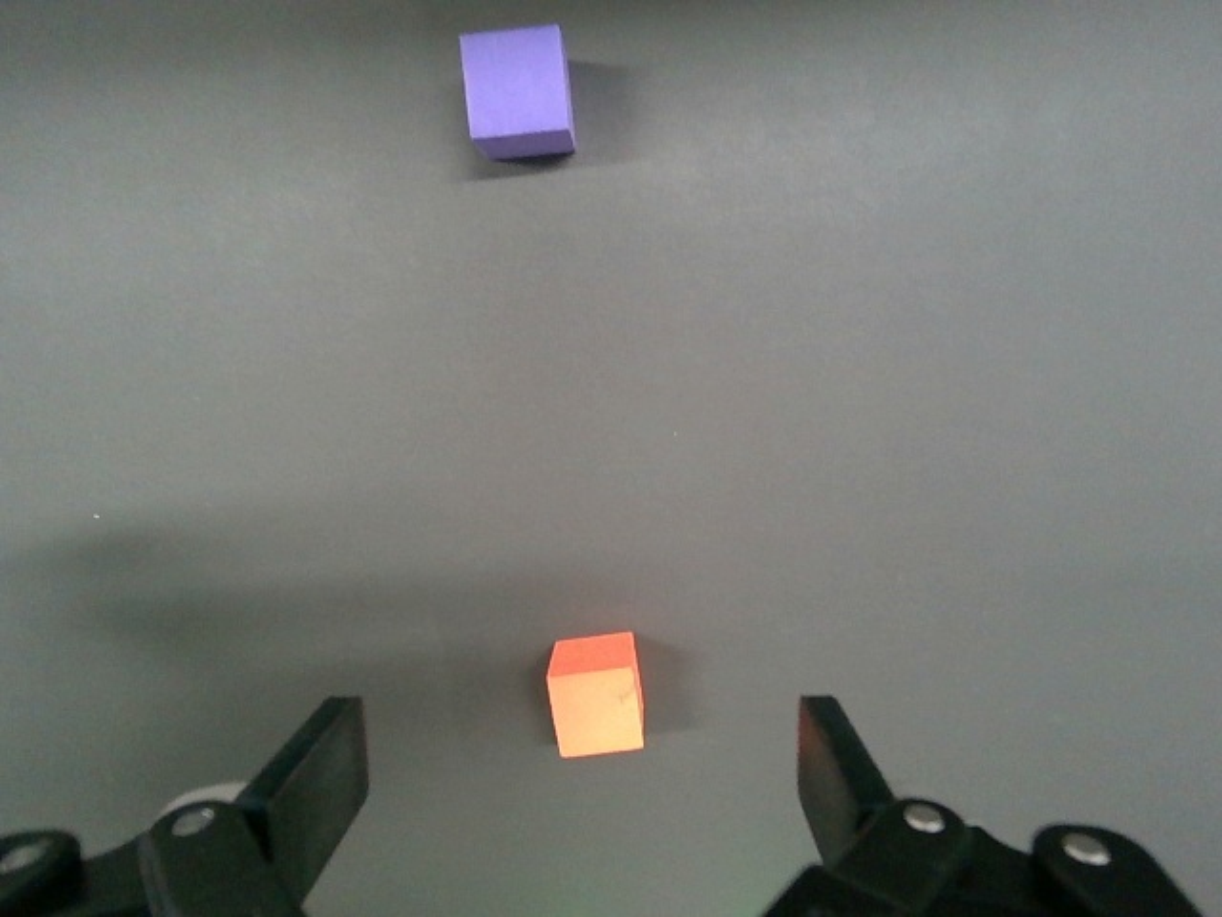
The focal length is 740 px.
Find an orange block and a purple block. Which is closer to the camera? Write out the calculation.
Orange block: at (594, 692), depth ≈ 51.9 cm
Purple block: at (516, 86), depth ≈ 45.1 cm
Compare the depths: 45.1 < 51.9
Closer: purple block
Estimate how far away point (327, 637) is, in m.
0.58
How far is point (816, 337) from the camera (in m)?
0.53
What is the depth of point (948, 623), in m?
0.56
